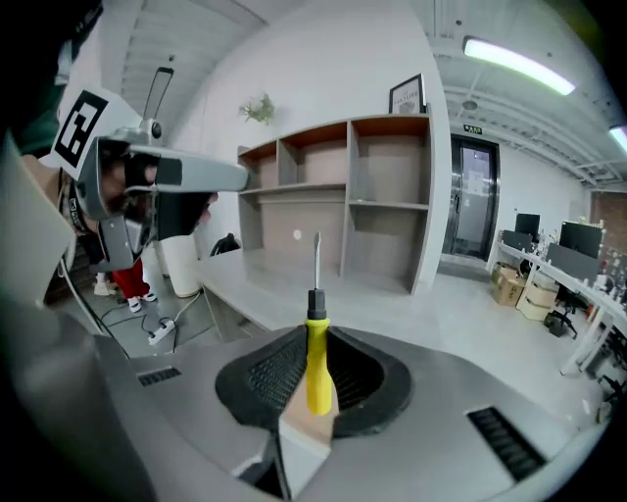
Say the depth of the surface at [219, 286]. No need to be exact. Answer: about 50 cm
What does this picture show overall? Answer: It is a wide-angle view of an office-like room, with a gripper in the foreground and a white desk with shelves against the wall.
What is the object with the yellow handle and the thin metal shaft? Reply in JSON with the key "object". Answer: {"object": "screwdriver"}
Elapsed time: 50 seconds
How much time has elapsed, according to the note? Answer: The elapsed time is 50 seconds.
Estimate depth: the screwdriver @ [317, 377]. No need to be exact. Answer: about 10 cm
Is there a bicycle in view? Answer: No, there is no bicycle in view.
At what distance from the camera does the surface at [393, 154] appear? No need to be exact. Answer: about 50 cm
